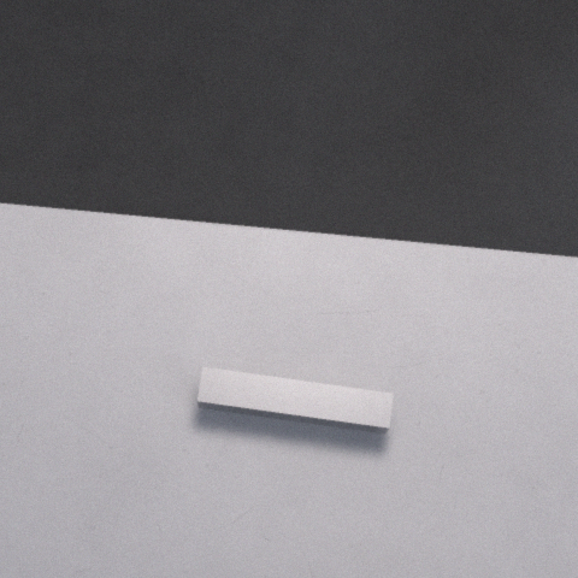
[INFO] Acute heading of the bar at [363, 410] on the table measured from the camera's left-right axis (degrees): 8
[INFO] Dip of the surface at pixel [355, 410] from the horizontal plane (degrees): 0
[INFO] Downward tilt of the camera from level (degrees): 72
